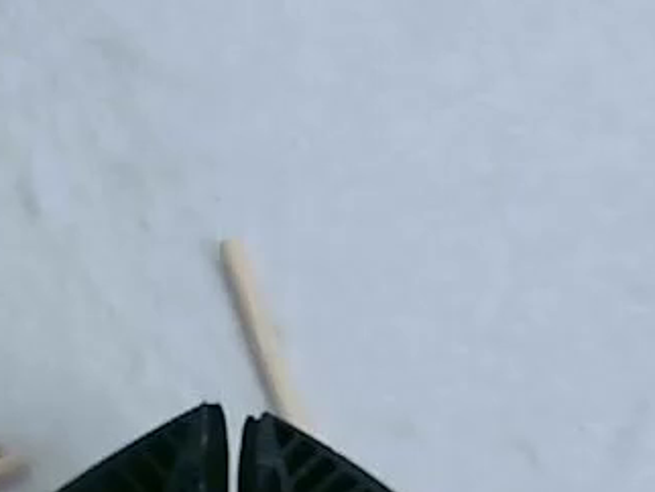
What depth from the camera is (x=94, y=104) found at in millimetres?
218

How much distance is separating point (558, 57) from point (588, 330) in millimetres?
63

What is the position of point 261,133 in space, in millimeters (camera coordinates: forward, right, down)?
(217, -15, -26)

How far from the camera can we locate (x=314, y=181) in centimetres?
21.5

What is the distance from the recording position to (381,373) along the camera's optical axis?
0.207 meters

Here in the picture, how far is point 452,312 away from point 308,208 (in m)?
0.040

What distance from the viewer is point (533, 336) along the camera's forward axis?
0.685 ft

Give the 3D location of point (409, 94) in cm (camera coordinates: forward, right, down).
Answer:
(21.9, 1.9, -3.5)

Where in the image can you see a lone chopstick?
(263, 326)

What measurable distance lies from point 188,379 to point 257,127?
61 millimetres

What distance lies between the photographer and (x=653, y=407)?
8.11 inches

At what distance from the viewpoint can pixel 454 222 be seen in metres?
0.213

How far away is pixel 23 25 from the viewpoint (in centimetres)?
22.2

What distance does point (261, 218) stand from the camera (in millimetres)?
213

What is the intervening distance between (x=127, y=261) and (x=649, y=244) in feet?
0.386
